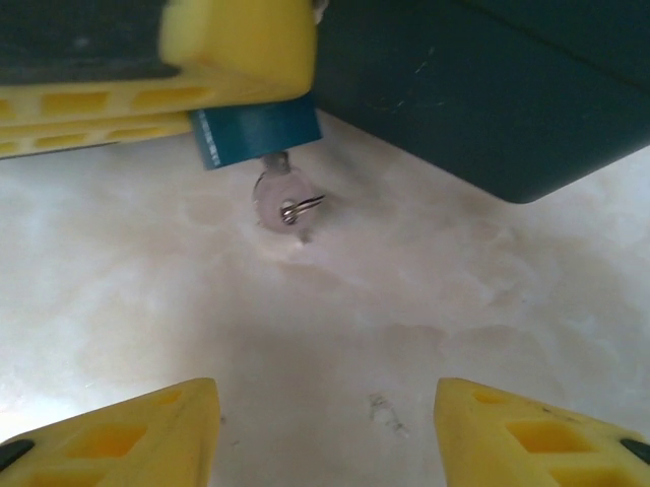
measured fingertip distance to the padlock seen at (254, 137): 6 cm
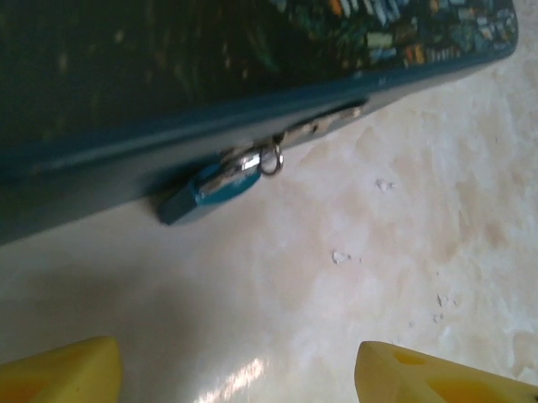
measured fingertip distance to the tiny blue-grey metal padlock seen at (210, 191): 4 cm
